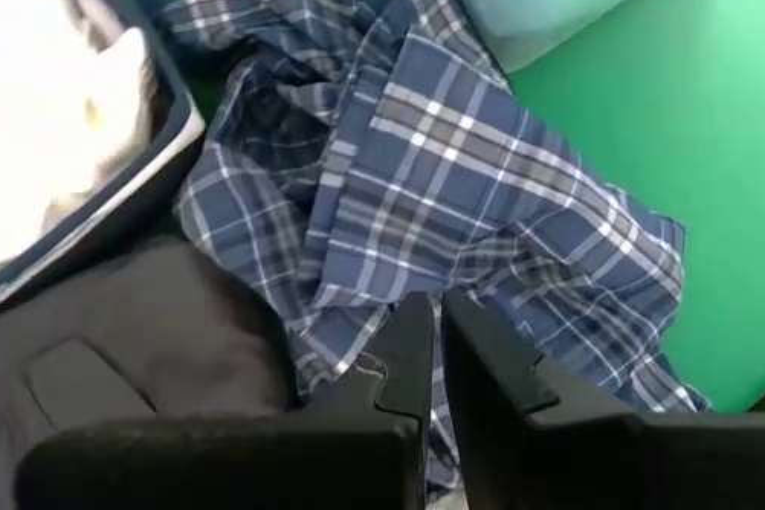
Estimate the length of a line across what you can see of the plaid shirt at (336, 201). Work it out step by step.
Actual size ≈ 23.9 cm
Edges: (179, 214), (601, 181)
Size in pixels = √((601 − 179)² + (214 − 181)²) = 423 px
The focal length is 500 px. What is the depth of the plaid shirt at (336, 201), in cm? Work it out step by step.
Distance from the camera = focal length × actual size / size in pixels = 500 × 23.9 / 423 = 28.3 cm
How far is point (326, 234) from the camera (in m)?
0.26
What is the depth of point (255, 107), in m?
0.31
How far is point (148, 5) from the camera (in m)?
0.32
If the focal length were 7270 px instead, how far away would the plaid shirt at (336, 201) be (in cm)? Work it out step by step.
Distance from the camera = focal length × actual size / size in pixels = 7270 × 23.9 / 423 = 410.8 cm
